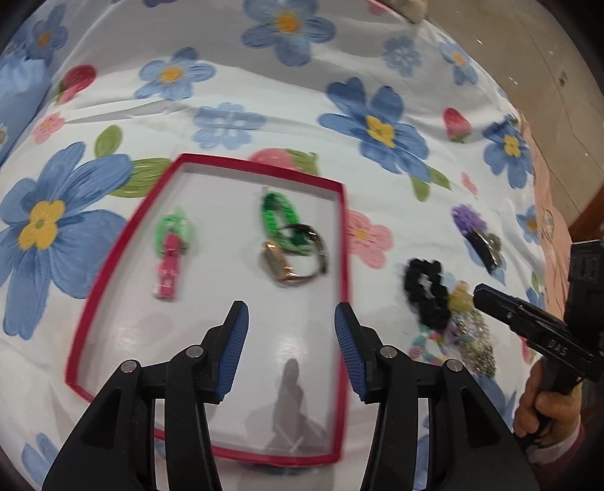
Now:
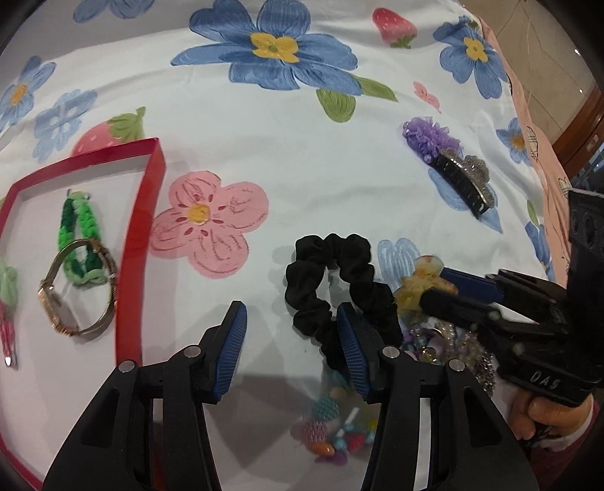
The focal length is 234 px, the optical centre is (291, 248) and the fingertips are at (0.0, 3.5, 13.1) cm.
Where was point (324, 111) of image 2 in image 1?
[414, 193]
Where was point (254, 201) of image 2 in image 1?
[387, 237]
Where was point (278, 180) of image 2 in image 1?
[396, 228]
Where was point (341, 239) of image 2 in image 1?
[428, 263]
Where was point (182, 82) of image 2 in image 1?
[333, 143]
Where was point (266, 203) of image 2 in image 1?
[392, 239]
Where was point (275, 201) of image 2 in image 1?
[396, 239]
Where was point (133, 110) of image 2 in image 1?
[306, 151]
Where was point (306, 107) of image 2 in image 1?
[406, 188]
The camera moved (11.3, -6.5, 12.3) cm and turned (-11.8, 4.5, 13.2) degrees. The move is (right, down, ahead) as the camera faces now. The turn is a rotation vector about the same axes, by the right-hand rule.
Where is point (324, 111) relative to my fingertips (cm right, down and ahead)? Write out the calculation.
In image 1: (414, 193)
Lens distortion: too large to triangulate
Depth by eye ≈ 20.9 cm
Right of the camera ≈ 3.4 cm
Down from the camera ≈ -14.1 cm
From the fingertips = (right, down, depth) - fingertips = (3.4, -14.1, 20.9) - (0.0, 3.5, 13.1) = (3.4, -17.6, 7.8) cm
Is that point where the fingertips would close? no
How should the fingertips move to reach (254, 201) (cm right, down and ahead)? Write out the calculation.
In image 1: (387, 237)
Lens distortion: too large to triangulate
Depth by eye ≈ 15.5 cm
Right of the camera = (x - centre x) * depth / focal length = (254 - 291) * 15.5 / 234 = -2.5 cm
Down from the camera = (y - centre y) * depth / focal length = (201 - 248) * 15.5 / 234 = -3.1 cm
From the fingertips = (right, down, depth) - fingertips = (-2.5, -3.1, 15.5) - (0.0, 3.5, 13.1) = (-2.5, -6.6, 2.4) cm
Is that point where the fingertips would close? no
